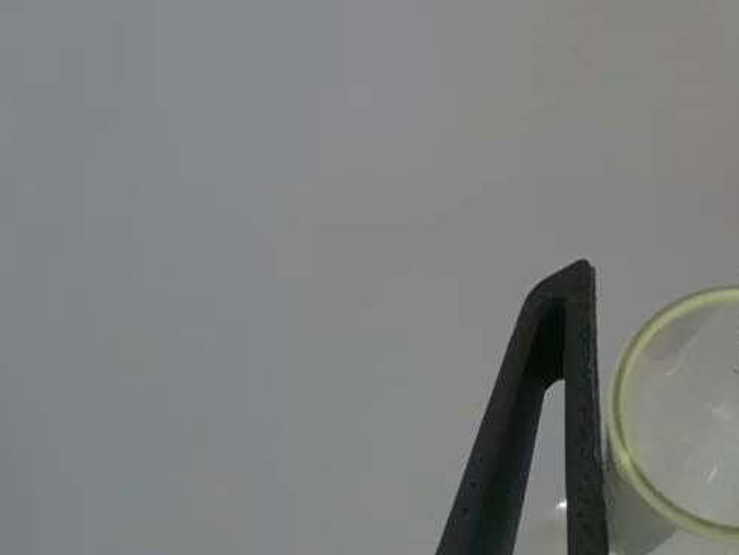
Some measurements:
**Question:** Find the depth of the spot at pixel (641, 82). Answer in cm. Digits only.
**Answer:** 41.9

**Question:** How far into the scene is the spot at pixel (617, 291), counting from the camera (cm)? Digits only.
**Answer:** 43.1

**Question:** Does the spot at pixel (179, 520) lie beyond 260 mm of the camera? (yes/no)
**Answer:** Yes.

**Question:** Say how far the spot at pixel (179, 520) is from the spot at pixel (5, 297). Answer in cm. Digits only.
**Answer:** 14.2

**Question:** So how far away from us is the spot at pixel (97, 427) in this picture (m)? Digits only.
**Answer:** 0.529

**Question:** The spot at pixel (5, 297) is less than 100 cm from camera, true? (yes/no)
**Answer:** Yes.

